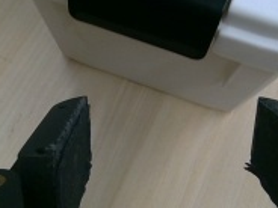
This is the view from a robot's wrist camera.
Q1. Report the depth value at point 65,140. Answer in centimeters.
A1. 8

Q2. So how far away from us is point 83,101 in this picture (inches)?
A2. 4

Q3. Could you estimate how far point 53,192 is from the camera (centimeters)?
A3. 7

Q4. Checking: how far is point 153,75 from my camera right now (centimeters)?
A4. 24

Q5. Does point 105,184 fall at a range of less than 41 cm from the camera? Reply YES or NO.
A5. YES

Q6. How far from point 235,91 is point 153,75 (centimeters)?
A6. 6

